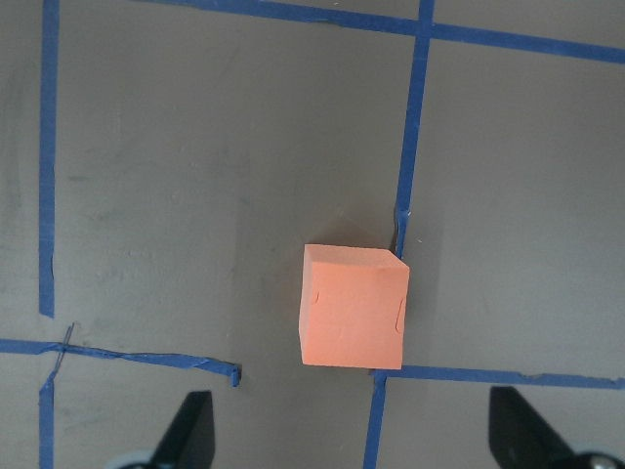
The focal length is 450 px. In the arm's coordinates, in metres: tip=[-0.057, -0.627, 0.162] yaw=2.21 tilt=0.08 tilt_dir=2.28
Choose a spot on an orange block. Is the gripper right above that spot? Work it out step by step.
Orange block: pixel (354, 287)
Where the gripper would land: (322, 318)
Offset right in the image ≈ 0.019 m
Offset up in the image ≈ 0.017 m
Image right, in the arm's axes = (cos(yaw), sin(yaw)) = (cos(2.21), sin(2.21)) = (-0.597, 0.803)
Image up, in the arm's axes = (-sin(yaw), cos(yaw)) = (-0.803, -0.597)
Move = offset right × image right + offset up × image up = 0.019 × (-0.597, 0.803) + 0.017 × (-0.803, -0.597) = (-0.025, 0.005) m
New position = tip + move = (-0.057, -0.627) + (-0.025, 0.005) = (-0.082, -0.622) m
Length of the move = √((-0.025)² + 0.005²) = 0.025 m
Lined up (within 0.02 m)? 0.025 ≥ 0.02, so no
